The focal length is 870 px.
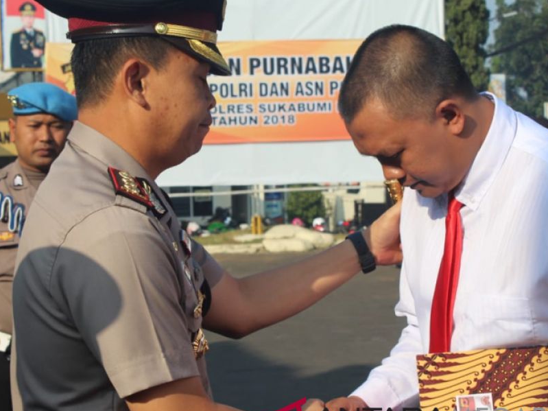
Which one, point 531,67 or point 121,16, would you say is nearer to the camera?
point 121,16

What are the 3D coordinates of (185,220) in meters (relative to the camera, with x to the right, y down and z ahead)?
(-2.27, 0.39, 22.35)

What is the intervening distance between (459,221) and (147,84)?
3.22ft

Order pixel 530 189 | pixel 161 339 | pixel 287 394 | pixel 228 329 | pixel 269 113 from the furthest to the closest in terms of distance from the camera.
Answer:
1. pixel 269 113
2. pixel 287 394
3. pixel 228 329
4. pixel 530 189
5. pixel 161 339

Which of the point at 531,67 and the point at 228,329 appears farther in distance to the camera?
the point at 531,67

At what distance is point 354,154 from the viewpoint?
15.4 meters

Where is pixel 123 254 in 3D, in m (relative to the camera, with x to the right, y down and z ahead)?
(-0.34, 0.11, 1.95)

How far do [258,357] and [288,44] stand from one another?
815 centimetres

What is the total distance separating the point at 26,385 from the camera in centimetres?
213

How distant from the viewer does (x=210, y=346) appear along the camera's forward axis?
8.94m

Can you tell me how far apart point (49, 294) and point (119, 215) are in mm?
249

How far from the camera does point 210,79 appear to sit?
14.9 meters

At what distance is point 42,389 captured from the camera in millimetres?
2086

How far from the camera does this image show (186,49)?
2.30 m

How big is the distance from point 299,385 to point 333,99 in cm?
896

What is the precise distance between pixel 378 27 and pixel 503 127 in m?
13.6

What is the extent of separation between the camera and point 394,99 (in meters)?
2.63

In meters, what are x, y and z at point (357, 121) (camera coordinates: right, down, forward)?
(0.26, -0.26, 2.70)

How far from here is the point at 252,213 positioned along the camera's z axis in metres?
21.8

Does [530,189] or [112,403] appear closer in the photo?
[112,403]

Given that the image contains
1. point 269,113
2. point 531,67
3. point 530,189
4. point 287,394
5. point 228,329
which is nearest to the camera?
point 530,189

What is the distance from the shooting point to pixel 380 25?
15424 mm

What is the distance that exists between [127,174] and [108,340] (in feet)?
1.51
